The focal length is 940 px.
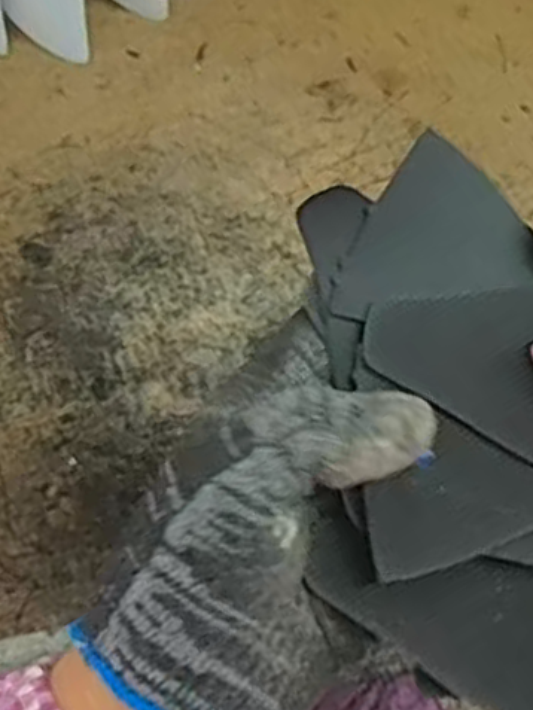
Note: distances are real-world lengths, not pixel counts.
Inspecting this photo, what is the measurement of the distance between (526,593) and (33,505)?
0.249 m

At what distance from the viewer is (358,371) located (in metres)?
0.273

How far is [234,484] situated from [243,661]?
4.8 centimetres

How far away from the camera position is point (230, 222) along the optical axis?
481 millimetres

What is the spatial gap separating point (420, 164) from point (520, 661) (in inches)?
5.51

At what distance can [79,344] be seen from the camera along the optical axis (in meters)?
0.457

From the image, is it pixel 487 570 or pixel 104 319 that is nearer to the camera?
pixel 487 570

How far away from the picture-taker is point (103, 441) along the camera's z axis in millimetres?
447

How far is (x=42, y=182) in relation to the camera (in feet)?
1.598

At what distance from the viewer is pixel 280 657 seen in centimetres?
25.5

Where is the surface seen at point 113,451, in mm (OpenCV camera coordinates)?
(-72, 46, 445)

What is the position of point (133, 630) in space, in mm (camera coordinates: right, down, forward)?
(-34, 70, 243)

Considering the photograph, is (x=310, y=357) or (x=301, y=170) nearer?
(x=310, y=357)

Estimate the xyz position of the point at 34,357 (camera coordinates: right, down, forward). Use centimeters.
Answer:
(-11.3, 0.1, 45.4)

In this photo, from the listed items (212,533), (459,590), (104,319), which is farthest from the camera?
(104,319)

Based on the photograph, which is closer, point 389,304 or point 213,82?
point 389,304

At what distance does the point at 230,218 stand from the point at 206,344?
70mm

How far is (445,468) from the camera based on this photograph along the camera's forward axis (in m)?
0.267

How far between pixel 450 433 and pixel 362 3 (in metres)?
0.351

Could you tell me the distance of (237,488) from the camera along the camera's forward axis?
23.5 cm

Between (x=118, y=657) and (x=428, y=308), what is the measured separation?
0.419 feet

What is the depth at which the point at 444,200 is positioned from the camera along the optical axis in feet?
0.926

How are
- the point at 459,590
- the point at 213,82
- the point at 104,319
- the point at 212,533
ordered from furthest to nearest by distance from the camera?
the point at 213,82
the point at 104,319
the point at 459,590
the point at 212,533
